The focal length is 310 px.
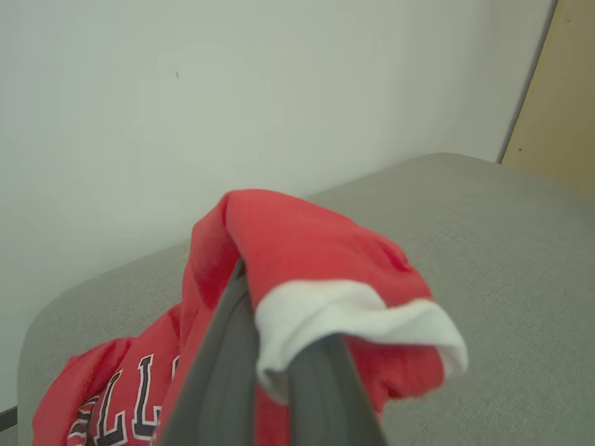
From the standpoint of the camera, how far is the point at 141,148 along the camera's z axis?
0.44 metres

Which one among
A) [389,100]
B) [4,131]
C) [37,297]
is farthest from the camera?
[389,100]

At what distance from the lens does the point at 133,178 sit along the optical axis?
45.5 centimetres

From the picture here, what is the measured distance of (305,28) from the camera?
48.7 cm

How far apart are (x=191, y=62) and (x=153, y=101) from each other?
7.9 centimetres

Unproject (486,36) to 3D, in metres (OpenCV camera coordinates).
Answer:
(0.442, -0.437, 0.741)

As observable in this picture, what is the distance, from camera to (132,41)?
0.36 m

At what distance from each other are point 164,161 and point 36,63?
8.04 inches

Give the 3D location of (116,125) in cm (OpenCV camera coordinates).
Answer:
(-25.9, -14.1, 40.2)

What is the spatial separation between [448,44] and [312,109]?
36.1 cm

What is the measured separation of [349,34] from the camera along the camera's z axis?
1.754 ft

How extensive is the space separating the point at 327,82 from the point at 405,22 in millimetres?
194

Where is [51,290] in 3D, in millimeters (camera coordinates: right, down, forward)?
(-421, 117, 466)

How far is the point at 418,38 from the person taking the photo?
2.051 feet

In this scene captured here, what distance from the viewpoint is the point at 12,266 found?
410 mm

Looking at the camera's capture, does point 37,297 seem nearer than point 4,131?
No

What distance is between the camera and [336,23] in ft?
1.68

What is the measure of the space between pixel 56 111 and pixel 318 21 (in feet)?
1.37

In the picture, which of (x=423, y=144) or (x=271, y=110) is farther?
(x=423, y=144)

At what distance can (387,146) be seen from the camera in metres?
0.74

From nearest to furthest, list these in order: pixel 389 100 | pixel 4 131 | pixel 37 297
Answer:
pixel 4 131 < pixel 37 297 < pixel 389 100

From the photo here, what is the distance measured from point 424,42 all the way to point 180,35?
0.50m
